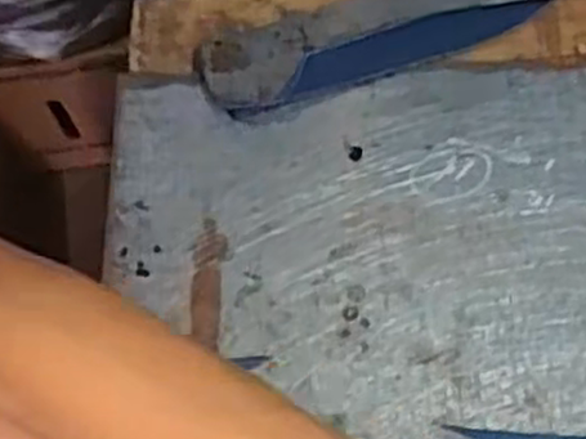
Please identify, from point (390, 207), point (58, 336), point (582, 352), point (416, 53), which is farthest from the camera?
point (416, 53)

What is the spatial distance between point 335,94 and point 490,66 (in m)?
0.09

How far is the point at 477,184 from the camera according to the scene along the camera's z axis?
0.51m

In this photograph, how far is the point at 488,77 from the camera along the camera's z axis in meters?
0.55

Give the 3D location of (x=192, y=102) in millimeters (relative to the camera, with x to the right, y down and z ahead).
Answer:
(-58, -68, 554)

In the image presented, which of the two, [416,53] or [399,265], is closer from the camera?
[399,265]

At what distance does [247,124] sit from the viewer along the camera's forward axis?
0.54 meters

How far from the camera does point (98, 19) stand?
1.41 metres

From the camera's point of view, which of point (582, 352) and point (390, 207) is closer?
point (582, 352)

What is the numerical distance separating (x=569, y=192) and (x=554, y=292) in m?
0.06

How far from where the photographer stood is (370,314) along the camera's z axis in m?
0.48

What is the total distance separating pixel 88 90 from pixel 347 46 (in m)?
0.99

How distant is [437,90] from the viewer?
545mm

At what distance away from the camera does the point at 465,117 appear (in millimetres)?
534

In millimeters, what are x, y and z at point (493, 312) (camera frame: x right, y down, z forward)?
(100, 46, 475)

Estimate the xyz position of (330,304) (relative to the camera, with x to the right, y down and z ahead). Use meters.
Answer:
(0.019, 0.043, 0.487)

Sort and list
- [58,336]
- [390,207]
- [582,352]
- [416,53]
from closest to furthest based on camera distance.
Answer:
[58,336] → [582,352] → [390,207] → [416,53]

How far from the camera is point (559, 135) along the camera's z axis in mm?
520

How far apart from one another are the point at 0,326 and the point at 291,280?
0.743ft

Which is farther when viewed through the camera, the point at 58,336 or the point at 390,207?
the point at 390,207

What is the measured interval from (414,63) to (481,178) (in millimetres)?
86

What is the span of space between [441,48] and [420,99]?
4.5 cm

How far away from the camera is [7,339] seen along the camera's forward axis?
286 millimetres
